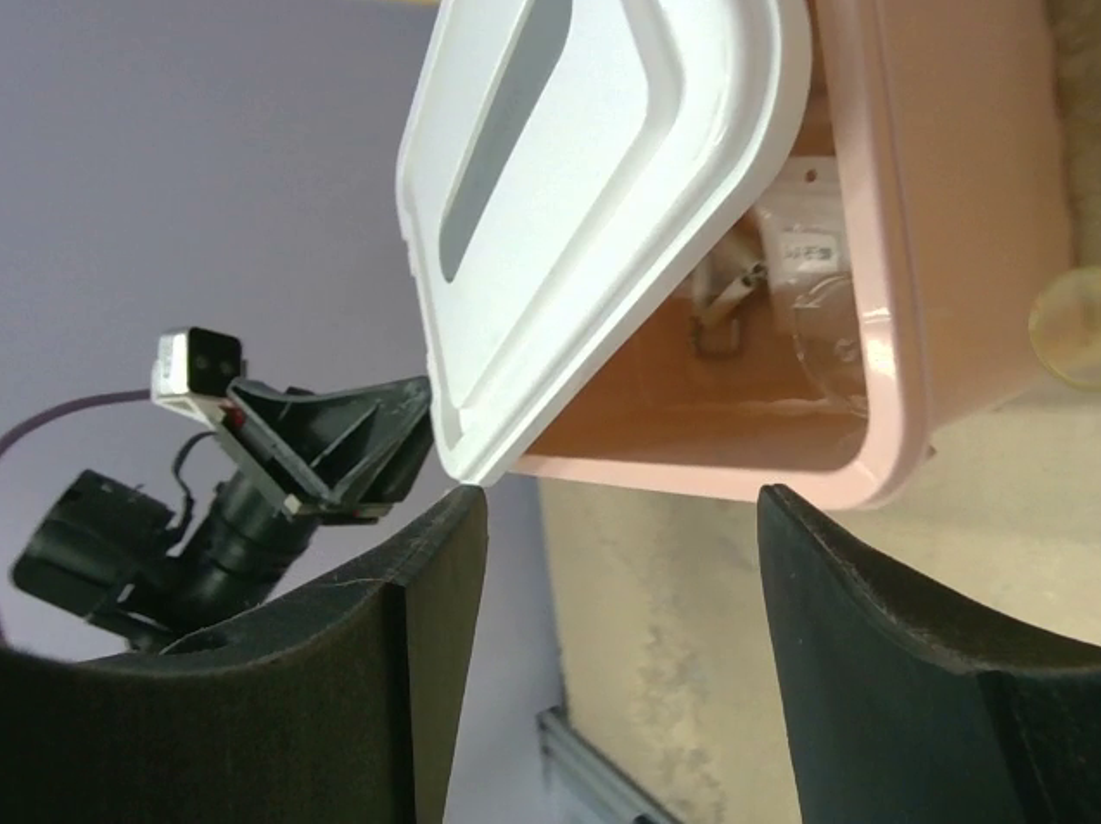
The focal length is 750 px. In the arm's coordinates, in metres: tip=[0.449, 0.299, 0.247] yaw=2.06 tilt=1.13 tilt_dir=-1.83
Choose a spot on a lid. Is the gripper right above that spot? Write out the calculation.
Lid: pixel (602, 128)
Spot straight below the gripper: (887, 441)
Offset right in the image ~ -0.087 m
Offset up in the image ~ 0.083 m
Image right, in the arm's axes = (cos(yaw), sin(yaw)) = (cos(2.06), sin(2.06)) = (-0.470, 0.883)
Image up, in the arm's axes = (-sin(yaw), cos(yaw)) = (-0.883, -0.470)
Move = offset right * image right + offset up * image up = -0.087 * (-0.470, 0.883) + 0.083 * (-0.883, -0.470) = (-0.032, -0.116) m
Goal = tip + move = (0.449, 0.299) + (-0.032, -0.116) = (0.417, 0.183) m
Distance to move = sqrt((-0.032)**2 + (-0.116)**2) = 0.120 m
Lined up (within 0.02 m)? 0.120 >= 0.02, so no
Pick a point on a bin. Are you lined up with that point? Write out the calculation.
Bin: pixel (903, 99)
Spot straight below the gripper: (887, 441)
Offset right in the image ~ -0.016 m (measured in the arm's xy plane; from this camera angle, the point appears right of the landing spot)
Offset up in the image ~ 0.085 m
Image right, in the arm's axes = (cos(yaw), sin(yaw)) = (cos(2.06), sin(2.06)) = (-0.470, 0.883)
Image up, in the arm's axes = (-sin(yaw), cos(yaw)) = (-0.883, -0.470)
Move = offset right * image right + offset up * image up = -0.016 * (-0.470, 0.883) + 0.085 * (-0.883, -0.470) = (-0.068, -0.054) m
Goal = tip + move = (0.449, 0.299) + (-0.068, -0.054) = (0.381, 0.245) m
Distance to move = sqrt((-0.068)**2 + (-0.054)**2) = 0.087 m
Lined up (within 0.02 m)? 0.087 >= 0.02, so no
